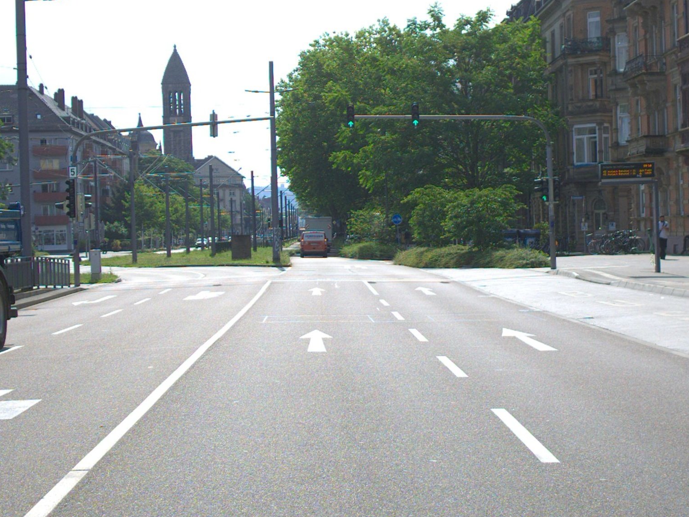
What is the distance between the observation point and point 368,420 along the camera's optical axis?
41.3 feet

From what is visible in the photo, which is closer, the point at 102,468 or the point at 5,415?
the point at 102,468

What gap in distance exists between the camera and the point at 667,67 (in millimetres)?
72907

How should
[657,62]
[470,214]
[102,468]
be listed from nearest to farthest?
[102,468], [470,214], [657,62]

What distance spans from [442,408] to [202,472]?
3797 millimetres

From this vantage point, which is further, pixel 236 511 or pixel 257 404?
pixel 257 404

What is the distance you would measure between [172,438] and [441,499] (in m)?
3.25

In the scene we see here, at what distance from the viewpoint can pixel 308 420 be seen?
1269 centimetres

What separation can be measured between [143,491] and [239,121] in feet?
152

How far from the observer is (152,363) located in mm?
18576

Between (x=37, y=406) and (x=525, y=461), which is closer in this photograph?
(x=525, y=461)

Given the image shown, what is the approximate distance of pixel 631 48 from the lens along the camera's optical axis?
7991 centimetres

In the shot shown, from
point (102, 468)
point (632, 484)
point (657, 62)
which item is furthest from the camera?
point (657, 62)

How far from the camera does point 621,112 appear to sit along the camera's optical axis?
7983 centimetres

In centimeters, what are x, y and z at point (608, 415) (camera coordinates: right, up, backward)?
(218, -129, -1289)

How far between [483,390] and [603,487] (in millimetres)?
5609

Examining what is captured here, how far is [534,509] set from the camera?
864 cm

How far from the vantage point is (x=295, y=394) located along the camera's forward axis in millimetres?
14626

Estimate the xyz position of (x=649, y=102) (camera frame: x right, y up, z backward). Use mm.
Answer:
(14936, 7573, -76069)

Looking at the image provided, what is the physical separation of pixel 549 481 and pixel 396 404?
13.9 feet

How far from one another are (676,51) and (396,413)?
196ft

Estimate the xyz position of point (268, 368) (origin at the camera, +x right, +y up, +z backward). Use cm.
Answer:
(-85, -123, -1747)

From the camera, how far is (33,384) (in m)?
16.5
